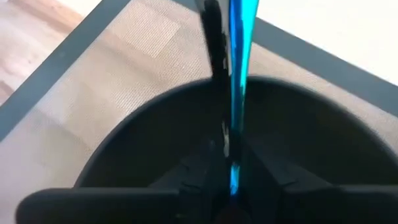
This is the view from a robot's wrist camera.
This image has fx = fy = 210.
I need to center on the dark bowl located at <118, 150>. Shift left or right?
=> left
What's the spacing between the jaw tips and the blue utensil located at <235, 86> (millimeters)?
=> roughly 31 millimeters
